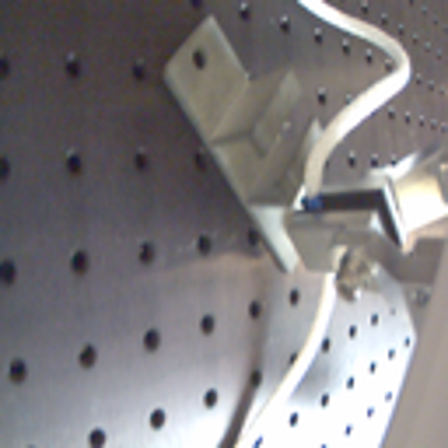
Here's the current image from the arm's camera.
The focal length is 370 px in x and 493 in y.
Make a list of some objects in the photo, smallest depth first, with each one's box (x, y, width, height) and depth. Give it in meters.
metal bracket: [164, 18, 284, 269], 0.122 m
perforated metal panel: [0, 0, 448, 448], 0.128 m

